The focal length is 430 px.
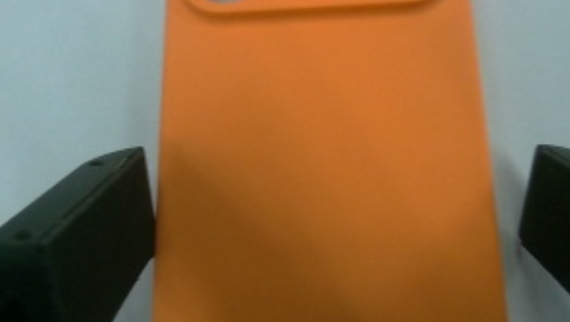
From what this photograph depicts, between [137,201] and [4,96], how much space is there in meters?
0.060

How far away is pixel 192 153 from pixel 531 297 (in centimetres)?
8.5

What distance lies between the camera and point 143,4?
4.64 inches

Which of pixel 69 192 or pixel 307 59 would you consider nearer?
pixel 69 192

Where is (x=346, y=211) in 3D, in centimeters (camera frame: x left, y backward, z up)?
(-1.4, -9.3, -1.1)

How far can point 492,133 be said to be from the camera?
9.9cm

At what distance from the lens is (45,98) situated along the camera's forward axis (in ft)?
0.373

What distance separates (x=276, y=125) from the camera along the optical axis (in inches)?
3.88

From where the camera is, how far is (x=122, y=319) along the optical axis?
0.099m

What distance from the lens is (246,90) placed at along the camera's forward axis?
10.1 centimetres

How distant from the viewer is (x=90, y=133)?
0.110m

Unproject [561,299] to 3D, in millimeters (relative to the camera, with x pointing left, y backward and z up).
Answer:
(-63, -92, -32)

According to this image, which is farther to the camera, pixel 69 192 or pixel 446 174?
pixel 446 174

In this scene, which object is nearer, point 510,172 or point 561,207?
point 561,207

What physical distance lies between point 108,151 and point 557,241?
0.103 meters

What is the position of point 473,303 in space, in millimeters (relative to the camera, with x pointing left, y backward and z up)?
(-40, -86, -30)

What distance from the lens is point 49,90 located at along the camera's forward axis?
11.4 cm

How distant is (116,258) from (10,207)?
5.0 centimetres

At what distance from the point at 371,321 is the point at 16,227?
6.7 centimetres

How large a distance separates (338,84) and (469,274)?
0.051 m

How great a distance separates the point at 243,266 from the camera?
0.303 ft
